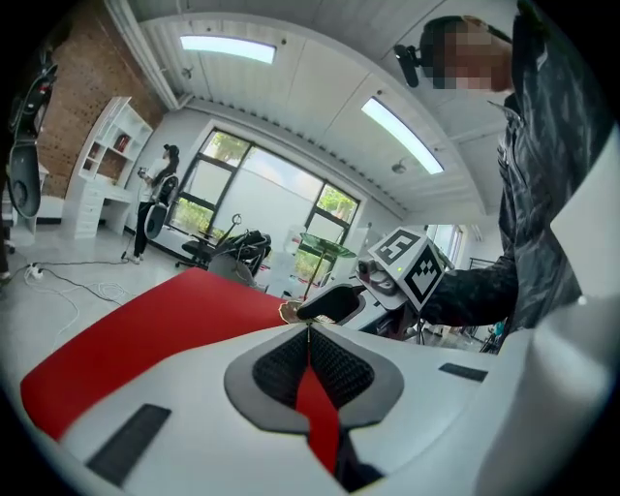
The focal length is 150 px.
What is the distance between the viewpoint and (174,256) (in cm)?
204.5

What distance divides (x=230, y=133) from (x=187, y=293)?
3449 millimetres

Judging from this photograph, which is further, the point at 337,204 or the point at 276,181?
the point at 337,204

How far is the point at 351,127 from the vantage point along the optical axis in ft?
5.724

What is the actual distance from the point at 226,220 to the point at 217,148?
4.971ft

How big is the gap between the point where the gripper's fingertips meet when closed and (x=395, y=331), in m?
0.133

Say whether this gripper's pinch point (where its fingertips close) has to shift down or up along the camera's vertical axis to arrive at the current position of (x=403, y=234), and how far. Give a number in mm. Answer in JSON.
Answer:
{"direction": "up", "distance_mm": 74}

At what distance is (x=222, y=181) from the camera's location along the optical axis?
2.447 m

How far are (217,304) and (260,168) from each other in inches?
117.66

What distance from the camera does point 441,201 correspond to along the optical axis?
218.8 centimetres

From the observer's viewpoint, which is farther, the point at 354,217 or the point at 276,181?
the point at 354,217

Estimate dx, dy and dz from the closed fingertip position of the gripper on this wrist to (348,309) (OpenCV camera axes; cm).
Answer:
(6.0, 4.9, 12.8)

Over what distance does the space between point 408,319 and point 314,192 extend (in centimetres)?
310.7

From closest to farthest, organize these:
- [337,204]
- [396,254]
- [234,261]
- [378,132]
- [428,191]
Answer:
[396,254], [234,261], [378,132], [428,191], [337,204]

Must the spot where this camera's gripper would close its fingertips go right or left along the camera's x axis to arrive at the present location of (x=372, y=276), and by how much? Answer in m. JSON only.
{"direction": "right", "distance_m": 0.079}

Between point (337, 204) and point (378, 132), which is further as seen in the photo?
point (337, 204)

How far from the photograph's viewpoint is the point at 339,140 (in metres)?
2.116

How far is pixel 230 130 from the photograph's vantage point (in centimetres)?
222.1

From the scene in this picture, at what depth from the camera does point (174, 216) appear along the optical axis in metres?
2.257

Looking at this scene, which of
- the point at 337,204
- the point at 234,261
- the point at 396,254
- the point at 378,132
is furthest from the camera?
the point at 337,204

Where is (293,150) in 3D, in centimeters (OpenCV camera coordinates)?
(-29.5, -187.0, 243.6)

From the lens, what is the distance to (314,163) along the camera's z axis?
256.8 cm

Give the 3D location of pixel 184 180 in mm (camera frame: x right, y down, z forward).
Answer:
(-2412, -1350, 2183)

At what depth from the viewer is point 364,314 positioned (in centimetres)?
15.8

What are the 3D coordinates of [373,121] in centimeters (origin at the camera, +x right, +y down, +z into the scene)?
(86.0, -171.3, 148.4)

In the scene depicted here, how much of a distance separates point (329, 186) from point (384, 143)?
1.440 meters

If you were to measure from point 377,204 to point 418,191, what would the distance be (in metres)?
0.918
